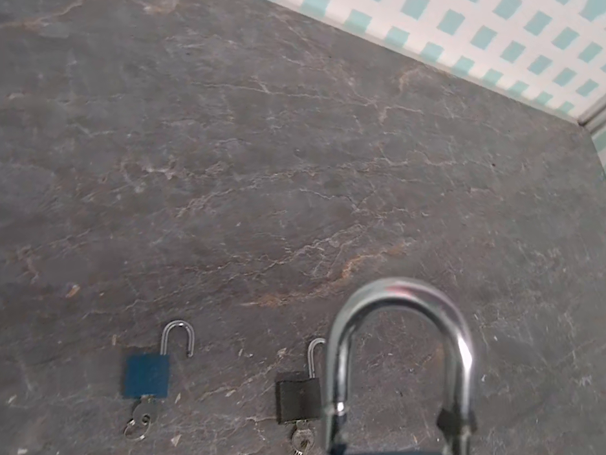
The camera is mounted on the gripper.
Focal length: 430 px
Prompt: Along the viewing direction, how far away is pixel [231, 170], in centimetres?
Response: approx. 39.8 centimetres

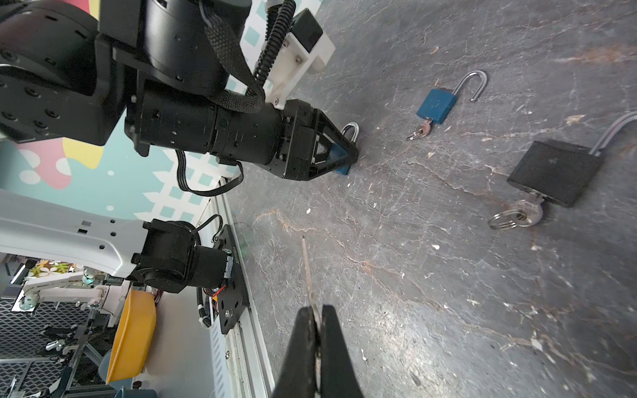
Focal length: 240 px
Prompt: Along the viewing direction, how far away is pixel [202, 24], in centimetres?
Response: approx. 13.2 centimetres

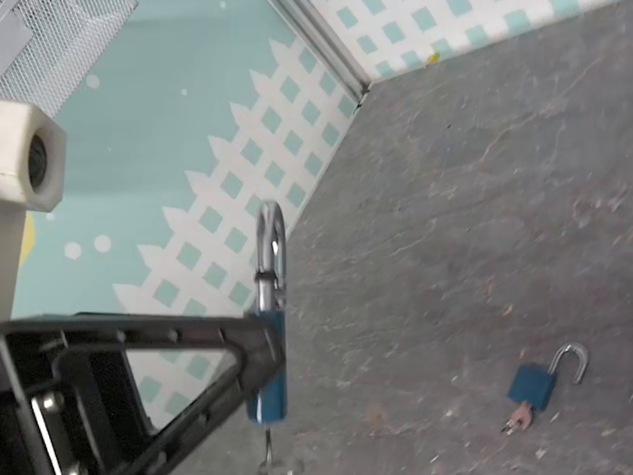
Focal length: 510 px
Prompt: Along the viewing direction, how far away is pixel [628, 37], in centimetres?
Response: approx. 48.5 centimetres

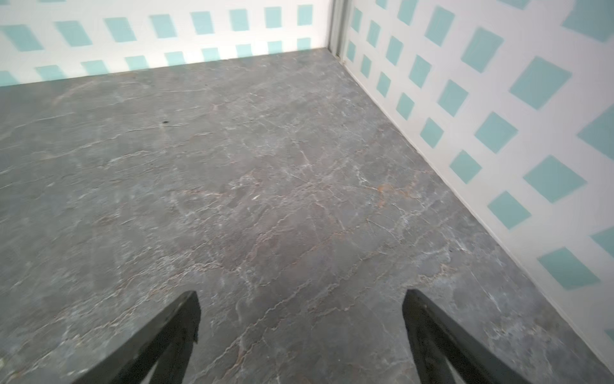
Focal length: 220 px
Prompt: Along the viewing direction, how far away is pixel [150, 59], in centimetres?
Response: approx. 36.8 centimetres

